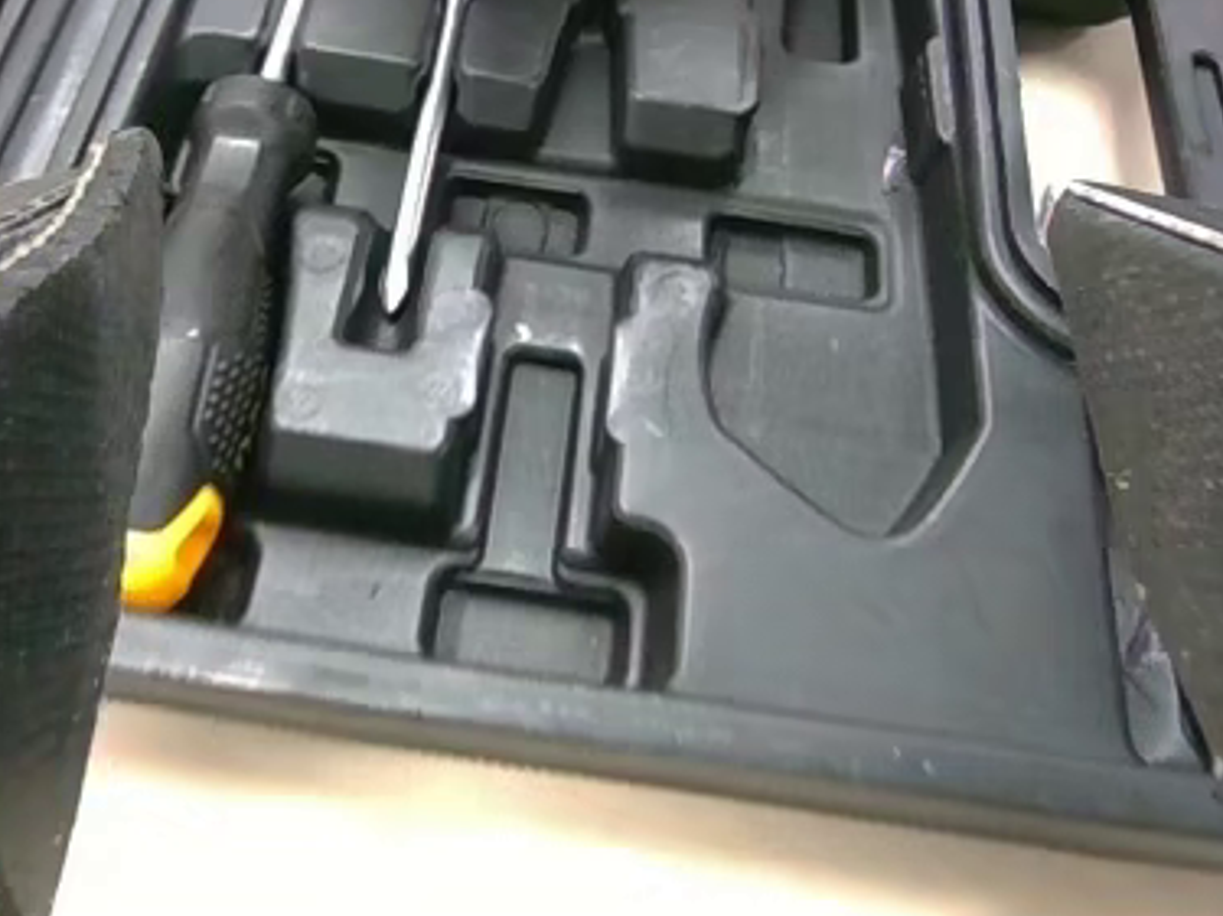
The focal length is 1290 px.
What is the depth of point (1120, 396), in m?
0.091
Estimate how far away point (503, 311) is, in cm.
20.3
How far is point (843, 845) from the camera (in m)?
0.167
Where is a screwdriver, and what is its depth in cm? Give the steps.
Position in the image: (246, 154)
Edges: (179, 201), (281, 221)
Apparent span = sqrt((281 - 179)**2 + (221 - 201)**2) = 104 px
Real span ~ 1.6 cm
Distance from the camera = focal length * real span / apparent span = 1290 * 1.6 / 104 = 19.8 cm
